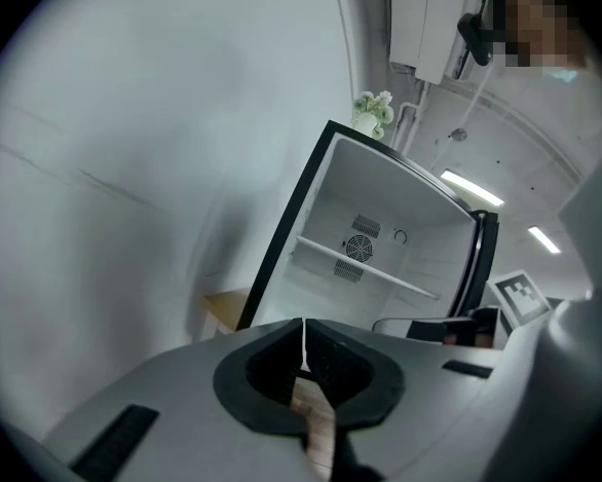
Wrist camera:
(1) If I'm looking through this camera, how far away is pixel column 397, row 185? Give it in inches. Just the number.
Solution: 11.4
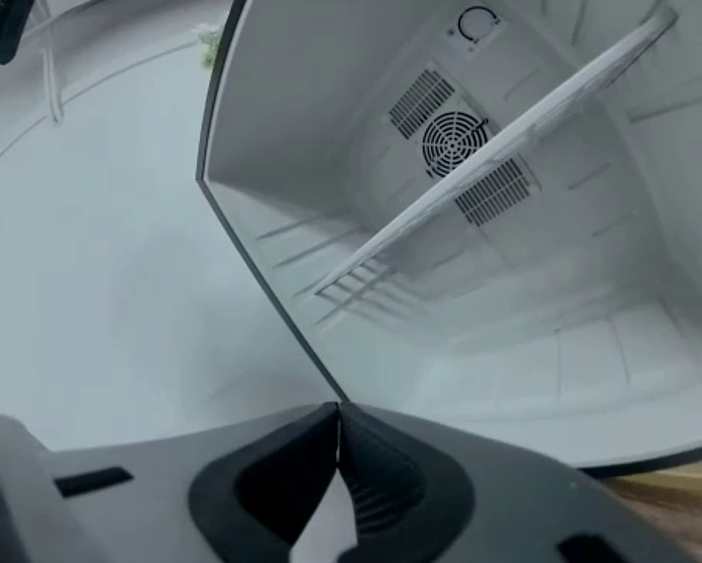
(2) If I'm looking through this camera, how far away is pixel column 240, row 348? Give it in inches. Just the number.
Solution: 17.2
